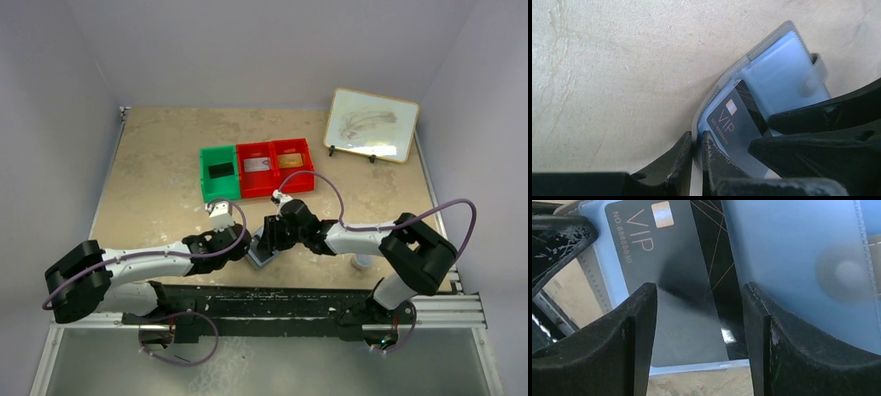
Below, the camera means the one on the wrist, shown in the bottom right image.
Input: The dark credit card marked VIP at (667, 250): left or right of the hand?
Output: left
Input: For this image, determine the depth of the dark credit card marked VIP at (667, 250). Measure in cm.
Output: 15.2
